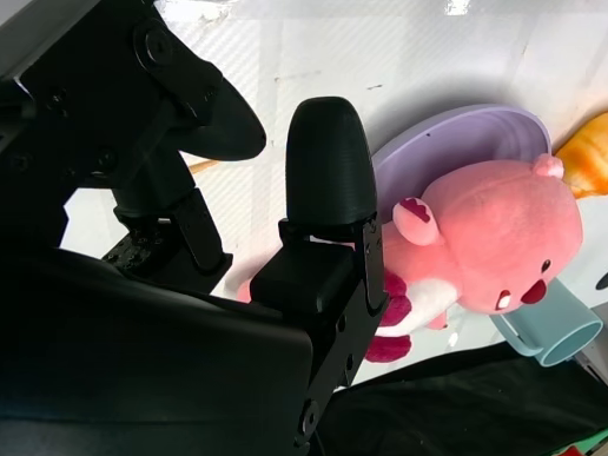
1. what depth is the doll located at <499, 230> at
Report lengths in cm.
The camera is 29.3 cm from the doll located at <499, 230>.
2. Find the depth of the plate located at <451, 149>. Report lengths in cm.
34.4 cm from the camera.
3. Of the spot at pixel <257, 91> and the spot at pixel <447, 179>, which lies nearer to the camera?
I'd say the spot at pixel <257, 91>.
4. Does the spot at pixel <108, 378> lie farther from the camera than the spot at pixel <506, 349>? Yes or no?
No.
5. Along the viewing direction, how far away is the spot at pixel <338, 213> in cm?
I'd say 12.0 cm.
